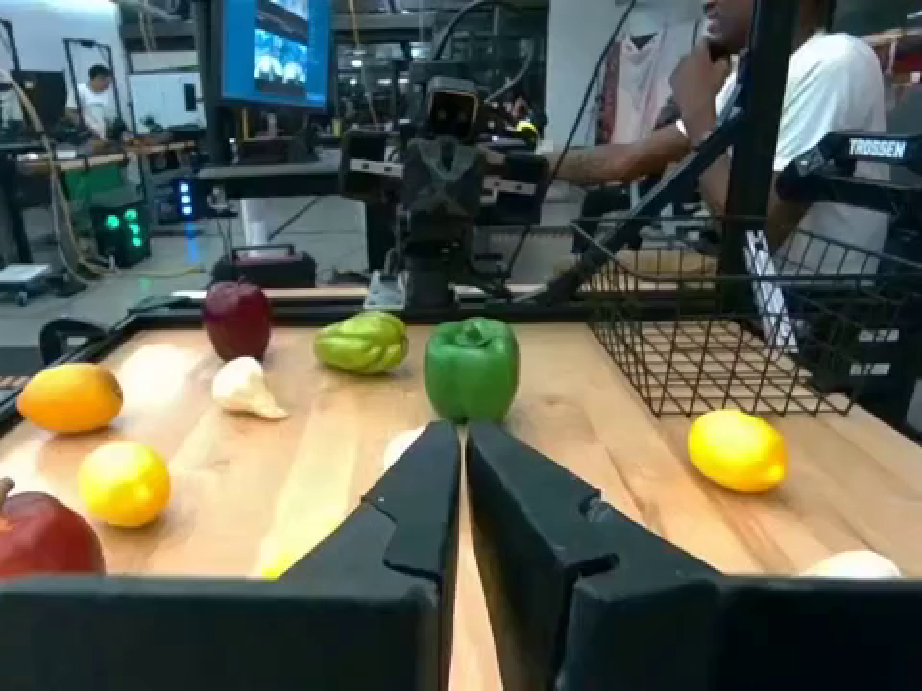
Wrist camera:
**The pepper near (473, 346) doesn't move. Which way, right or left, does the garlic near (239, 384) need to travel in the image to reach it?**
right

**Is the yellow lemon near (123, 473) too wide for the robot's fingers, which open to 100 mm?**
no

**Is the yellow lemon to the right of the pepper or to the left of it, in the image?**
left

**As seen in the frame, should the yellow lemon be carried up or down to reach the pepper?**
up

